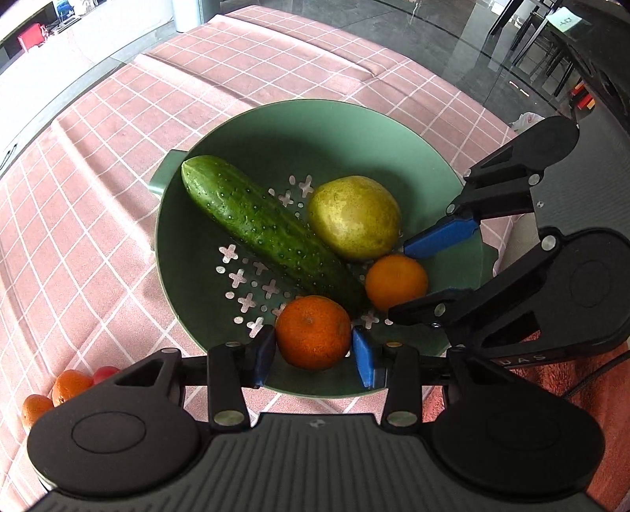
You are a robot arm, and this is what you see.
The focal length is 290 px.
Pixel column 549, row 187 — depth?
Its depth is about 102 mm.
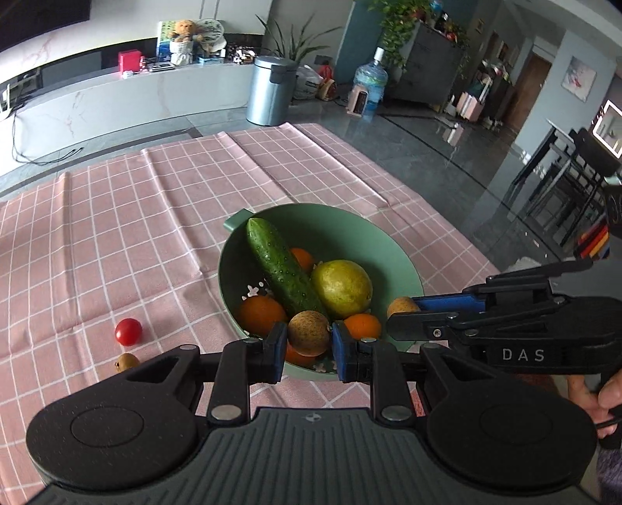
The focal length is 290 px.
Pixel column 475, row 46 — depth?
Its depth is about 2833 mm.
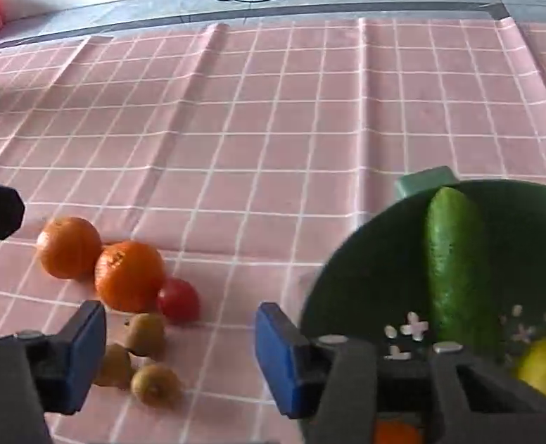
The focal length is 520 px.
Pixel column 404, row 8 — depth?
Its depth is about 1446 mm.
